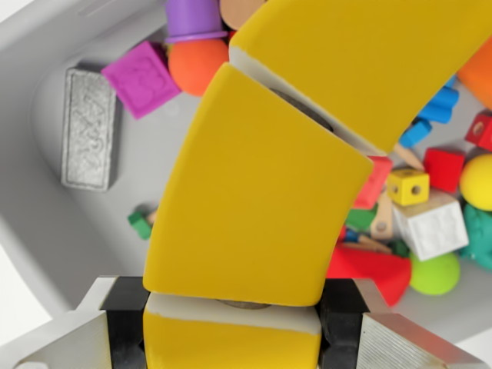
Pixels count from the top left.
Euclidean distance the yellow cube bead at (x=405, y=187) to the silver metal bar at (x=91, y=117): 34.5 cm
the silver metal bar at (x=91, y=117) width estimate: 5.4 cm
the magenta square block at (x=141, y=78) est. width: 5.5 cm
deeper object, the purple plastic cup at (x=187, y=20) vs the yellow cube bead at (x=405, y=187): the yellow cube bead
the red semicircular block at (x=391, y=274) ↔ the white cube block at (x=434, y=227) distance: 6.8 cm
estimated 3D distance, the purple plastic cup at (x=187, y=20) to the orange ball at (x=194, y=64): 3.9 cm
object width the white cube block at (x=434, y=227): 7.2 cm
